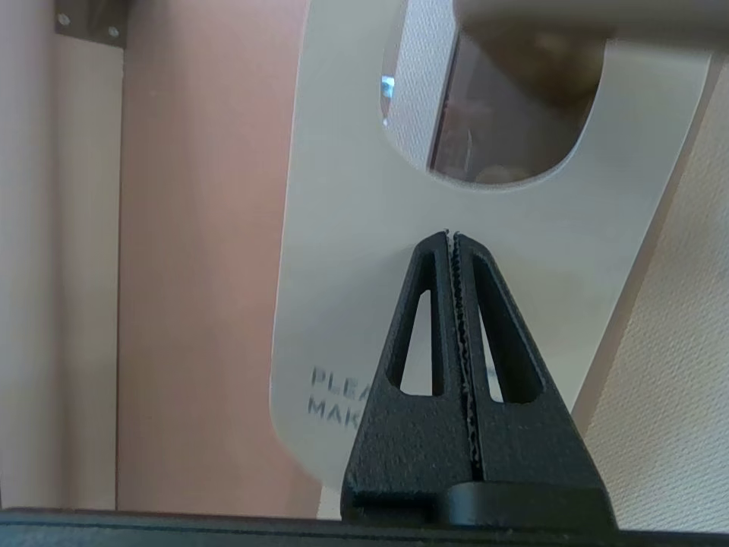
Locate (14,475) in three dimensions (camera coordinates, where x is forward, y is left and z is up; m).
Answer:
(0.420, 0.285, -0.165)

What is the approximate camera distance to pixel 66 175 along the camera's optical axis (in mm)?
404

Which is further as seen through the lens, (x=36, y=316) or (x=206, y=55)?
(x=36, y=316)

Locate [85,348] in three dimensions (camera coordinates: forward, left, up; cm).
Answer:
(47.3, 25.7, -7.0)

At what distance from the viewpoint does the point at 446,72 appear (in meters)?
0.17

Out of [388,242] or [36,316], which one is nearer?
[388,242]

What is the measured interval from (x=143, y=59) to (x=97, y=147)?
0.09 meters

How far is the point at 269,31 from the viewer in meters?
0.28

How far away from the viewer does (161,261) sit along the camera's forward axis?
0.42 meters

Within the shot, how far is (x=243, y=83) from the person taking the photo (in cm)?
30.9

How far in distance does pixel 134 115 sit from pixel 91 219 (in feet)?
0.32

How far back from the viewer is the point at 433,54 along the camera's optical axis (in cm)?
17.9

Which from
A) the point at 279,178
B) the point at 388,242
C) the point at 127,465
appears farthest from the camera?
the point at 127,465

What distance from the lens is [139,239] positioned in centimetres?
44.8

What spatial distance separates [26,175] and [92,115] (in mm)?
78

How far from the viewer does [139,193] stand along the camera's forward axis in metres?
0.44

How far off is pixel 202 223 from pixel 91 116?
5.82 inches

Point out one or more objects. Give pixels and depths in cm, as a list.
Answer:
- sign (370, 251): 14.2 cm
